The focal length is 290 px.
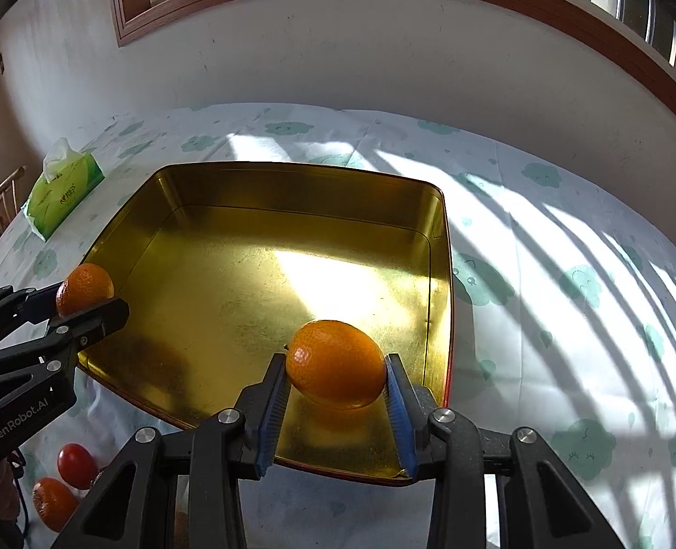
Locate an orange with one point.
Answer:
(54, 503)

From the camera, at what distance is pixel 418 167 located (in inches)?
11.15

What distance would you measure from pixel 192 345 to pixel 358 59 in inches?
20.18

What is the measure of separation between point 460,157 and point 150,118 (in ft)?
1.94

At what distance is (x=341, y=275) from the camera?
0.20 m

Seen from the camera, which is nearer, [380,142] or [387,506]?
[387,506]

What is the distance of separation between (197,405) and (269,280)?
3.76 inches

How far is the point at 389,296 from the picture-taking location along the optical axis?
185 mm

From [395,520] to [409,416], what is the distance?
0.284 ft

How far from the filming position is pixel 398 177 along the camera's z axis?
18.4cm

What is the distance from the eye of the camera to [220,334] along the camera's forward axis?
0.551ft

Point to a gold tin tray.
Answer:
(436, 233)

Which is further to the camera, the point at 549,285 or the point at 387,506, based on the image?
the point at 549,285

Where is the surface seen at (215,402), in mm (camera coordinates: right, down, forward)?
(-70, 72, 141)

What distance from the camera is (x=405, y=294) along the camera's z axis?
0.614ft

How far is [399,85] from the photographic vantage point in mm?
424

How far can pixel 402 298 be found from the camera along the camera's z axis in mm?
185

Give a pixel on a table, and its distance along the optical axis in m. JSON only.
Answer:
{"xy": [548, 252], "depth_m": 0.214}

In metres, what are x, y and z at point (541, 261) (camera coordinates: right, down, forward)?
(0.179, -0.014, 0.207)

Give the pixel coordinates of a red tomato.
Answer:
[76, 464]

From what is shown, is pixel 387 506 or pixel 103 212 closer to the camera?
pixel 387 506
